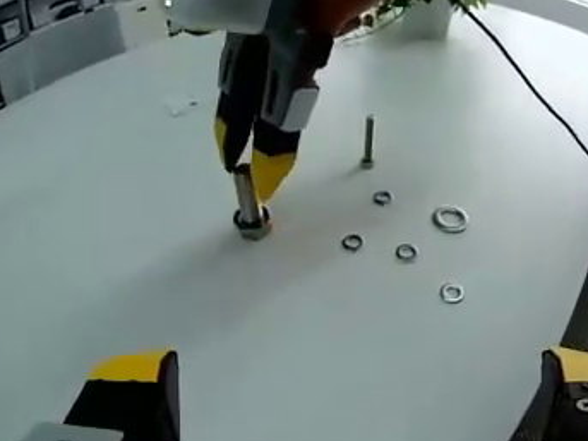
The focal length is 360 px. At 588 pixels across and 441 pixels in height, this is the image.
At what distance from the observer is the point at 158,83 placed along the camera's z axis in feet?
2.213

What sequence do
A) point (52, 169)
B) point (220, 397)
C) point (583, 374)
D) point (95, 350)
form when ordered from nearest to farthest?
point (583, 374)
point (220, 397)
point (95, 350)
point (52, 169)

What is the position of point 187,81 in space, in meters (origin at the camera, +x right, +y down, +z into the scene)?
(-0.218, -0.269, 0.662)

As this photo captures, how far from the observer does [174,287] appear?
0.290 metres

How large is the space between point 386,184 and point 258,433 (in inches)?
10.70

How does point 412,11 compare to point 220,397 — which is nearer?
point 220,397

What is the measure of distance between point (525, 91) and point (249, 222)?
23.57 inches

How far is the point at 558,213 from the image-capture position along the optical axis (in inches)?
12.35

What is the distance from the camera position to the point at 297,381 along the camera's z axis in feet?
0.732

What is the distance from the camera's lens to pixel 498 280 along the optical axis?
26.5 centimetres

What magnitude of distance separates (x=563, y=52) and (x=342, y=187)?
42.43 inches

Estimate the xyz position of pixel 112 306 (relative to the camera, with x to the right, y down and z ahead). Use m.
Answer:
(-0.157, 0.074, 0.277)

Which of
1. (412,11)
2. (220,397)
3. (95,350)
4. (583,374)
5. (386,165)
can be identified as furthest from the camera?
(412,11)

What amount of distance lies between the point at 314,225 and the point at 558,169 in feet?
1.076

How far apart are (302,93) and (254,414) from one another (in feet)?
0.669

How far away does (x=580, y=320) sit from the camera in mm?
230

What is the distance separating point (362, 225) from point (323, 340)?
0.123m

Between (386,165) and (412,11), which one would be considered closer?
(386,165)

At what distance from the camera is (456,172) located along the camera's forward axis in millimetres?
378

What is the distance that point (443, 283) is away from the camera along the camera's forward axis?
0.269 meters

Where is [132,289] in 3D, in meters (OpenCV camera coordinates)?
(-0.141, 0.060, 0.290)

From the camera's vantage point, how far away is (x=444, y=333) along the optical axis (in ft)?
0.777

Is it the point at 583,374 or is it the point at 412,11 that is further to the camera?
the point at 412,11
